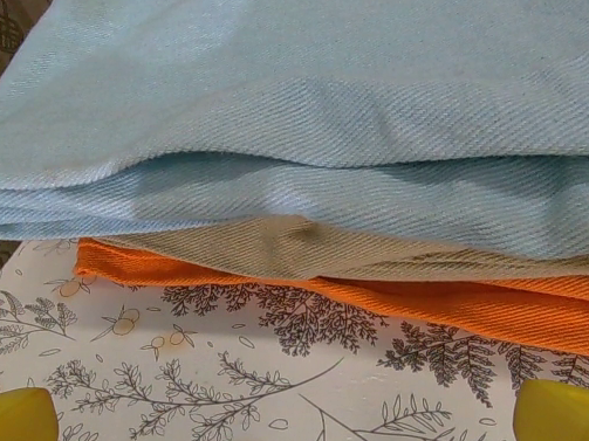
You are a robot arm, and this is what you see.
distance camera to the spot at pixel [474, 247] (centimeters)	11
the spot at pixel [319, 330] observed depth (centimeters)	19
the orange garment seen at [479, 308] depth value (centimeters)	17
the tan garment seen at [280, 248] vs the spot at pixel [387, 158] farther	tan garment seen at [280, 248]
